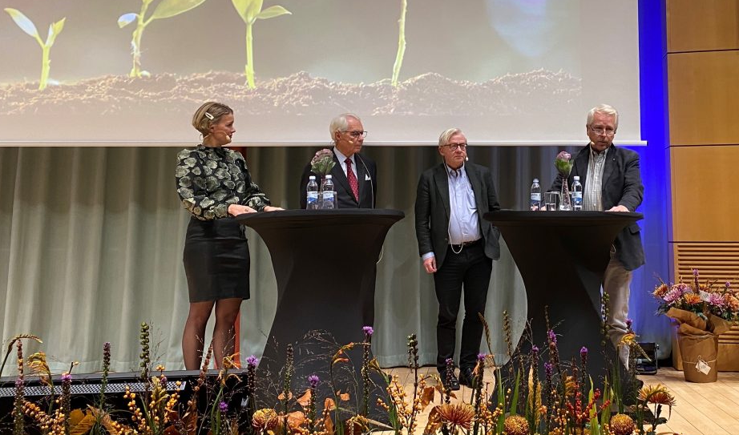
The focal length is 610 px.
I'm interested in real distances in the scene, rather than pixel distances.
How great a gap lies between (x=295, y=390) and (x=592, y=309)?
3.81 feet

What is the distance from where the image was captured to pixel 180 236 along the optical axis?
13.6 feet

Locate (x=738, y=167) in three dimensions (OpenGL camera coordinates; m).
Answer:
(2.20, 0.30, -3.70)

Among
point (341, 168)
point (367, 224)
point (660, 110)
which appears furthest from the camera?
point (660, 110)

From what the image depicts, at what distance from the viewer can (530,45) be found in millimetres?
3566

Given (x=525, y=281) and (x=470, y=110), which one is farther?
(x=470, y=110)

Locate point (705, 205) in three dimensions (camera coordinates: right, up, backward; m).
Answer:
(2.01, 0.07, -3.70)

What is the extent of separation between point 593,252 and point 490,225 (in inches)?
37.0

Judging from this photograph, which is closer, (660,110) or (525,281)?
(525,281)

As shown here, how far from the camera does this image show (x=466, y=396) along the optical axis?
304 cm

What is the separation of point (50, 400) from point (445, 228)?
2.33 m

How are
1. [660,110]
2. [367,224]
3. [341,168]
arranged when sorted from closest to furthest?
[367,224], [341,168], [660,110]

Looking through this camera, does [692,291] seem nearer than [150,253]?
Yes

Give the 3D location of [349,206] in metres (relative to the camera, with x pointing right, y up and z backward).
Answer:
(-0.10, 0.06, -3.08)

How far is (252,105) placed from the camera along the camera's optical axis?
3.63 metres

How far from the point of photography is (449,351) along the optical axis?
3.30m

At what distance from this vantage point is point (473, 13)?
3614 millimetres

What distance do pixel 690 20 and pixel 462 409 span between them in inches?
144

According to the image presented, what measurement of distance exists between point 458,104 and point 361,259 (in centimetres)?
168

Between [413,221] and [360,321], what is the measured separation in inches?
77.3

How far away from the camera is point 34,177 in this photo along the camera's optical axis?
420cm

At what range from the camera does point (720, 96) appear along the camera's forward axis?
3.74 metres

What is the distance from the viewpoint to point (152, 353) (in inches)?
136
